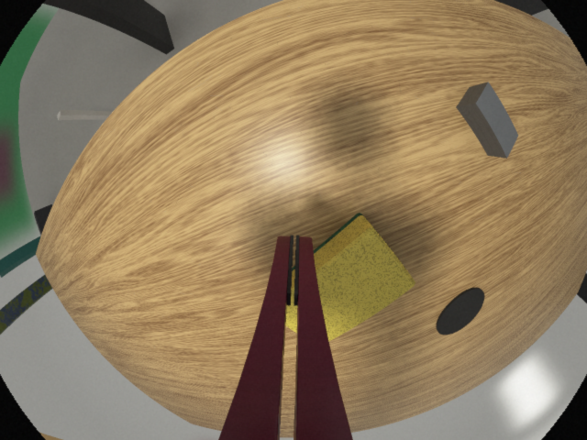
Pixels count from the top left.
Q: what depth is the coaster at <460, 311> at
a) 2.0 cm b) 4.3 cm c) 19.9 cm d) 9.2 cm
A: c
Q: Depth to the block at <488, 120>, please.
a) 5.4 cm b) 10.4 cm
A: b
Q: In this picture, how far from the camera is the surface at <187, 203>?
a) 37.9 cm b) 8.4 cm c) 17.9 cm
A: c
Q: Distance of the surface at <348, 163> from camera < 31 cm?
a) No b) Yes
A: b
Q: How far is the sponge at <354, 277> from me, looking through this camera?
a) 10.1 cm b) 14.8 cm
A: b
Q: How far would I have to move to get from the coaster at <460, 311> to the block at <488, 120> in a straight line?
a) 24.1 cm b) 85.1 cm c) 45.3 cm
A: a
